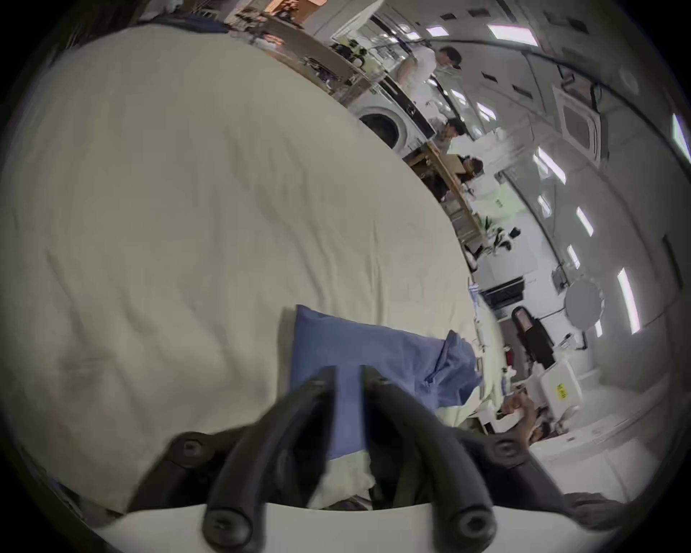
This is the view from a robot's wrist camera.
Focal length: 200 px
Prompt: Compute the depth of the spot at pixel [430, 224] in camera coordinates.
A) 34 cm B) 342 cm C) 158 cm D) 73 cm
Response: D

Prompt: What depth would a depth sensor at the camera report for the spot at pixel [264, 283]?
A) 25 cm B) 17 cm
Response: B

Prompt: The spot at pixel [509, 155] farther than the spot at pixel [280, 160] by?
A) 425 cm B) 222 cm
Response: A

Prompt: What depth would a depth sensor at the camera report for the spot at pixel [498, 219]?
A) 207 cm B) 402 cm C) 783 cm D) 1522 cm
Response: B

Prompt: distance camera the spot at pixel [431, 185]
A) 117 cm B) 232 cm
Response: B

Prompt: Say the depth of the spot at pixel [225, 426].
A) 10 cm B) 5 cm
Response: A

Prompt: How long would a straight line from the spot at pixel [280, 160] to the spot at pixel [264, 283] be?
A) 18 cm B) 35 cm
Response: A

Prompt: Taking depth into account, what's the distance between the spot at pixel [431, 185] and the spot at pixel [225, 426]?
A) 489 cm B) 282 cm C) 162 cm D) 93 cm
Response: B

